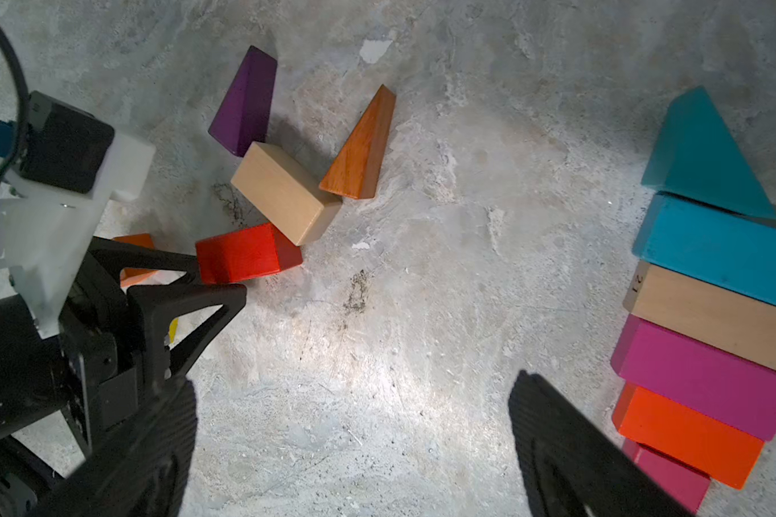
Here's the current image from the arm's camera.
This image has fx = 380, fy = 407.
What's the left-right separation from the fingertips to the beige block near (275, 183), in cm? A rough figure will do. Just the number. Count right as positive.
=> -4
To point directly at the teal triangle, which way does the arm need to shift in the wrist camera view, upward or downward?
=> up
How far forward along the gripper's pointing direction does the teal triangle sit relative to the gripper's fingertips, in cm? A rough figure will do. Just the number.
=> 9
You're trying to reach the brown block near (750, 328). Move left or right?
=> right
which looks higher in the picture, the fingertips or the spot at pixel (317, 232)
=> the spot at pixel (317, 232)
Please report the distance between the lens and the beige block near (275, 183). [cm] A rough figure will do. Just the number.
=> 23
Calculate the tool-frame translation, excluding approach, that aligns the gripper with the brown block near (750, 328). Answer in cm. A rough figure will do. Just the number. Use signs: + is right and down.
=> 17, 3
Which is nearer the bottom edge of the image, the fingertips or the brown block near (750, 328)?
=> the fingertips
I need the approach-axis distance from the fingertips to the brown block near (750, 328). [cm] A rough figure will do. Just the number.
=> 6
